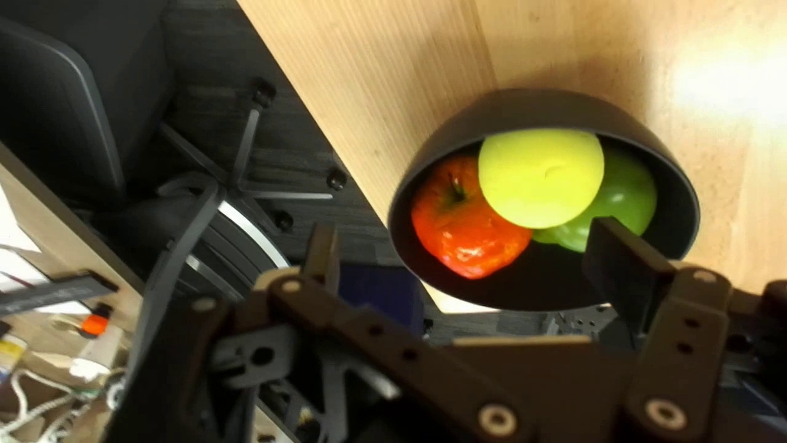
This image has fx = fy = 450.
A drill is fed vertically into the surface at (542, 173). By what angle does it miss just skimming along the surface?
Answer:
Roughly 58 degrees.
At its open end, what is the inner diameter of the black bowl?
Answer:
Roughly 167 millimetres.
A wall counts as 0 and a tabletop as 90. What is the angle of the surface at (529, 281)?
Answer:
Roughly 33 degrees.
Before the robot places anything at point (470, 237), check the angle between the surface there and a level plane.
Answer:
Roughly 33 degrees.
